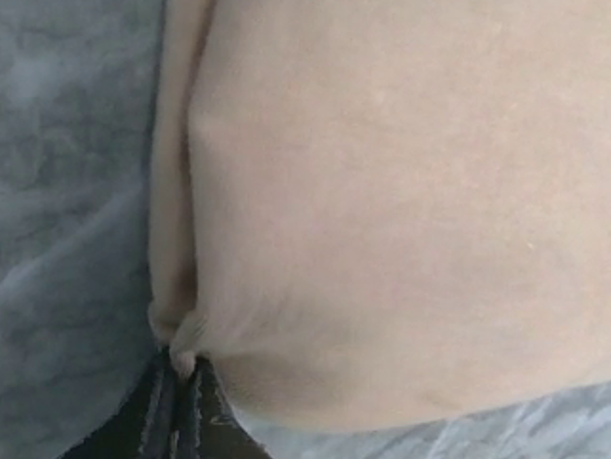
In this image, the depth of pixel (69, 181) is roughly 0.12 metres.
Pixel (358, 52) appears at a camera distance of 0.14 metres.
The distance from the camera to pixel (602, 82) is 0.17 metres.
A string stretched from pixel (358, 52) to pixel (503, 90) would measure 0.04 metres.
